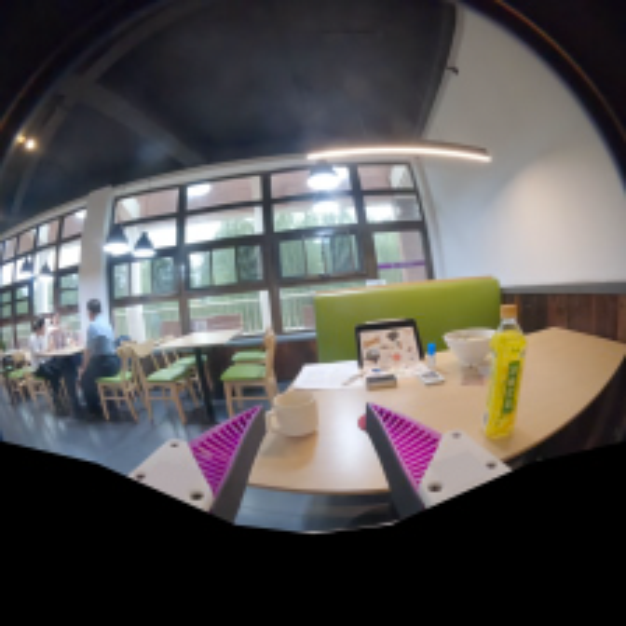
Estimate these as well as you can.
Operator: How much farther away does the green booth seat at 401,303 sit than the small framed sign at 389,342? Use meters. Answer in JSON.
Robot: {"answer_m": 0.57}
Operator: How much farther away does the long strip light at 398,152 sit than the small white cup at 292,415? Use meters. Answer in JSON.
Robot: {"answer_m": 0.74}
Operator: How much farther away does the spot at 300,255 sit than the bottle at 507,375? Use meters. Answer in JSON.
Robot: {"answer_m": 3.02}
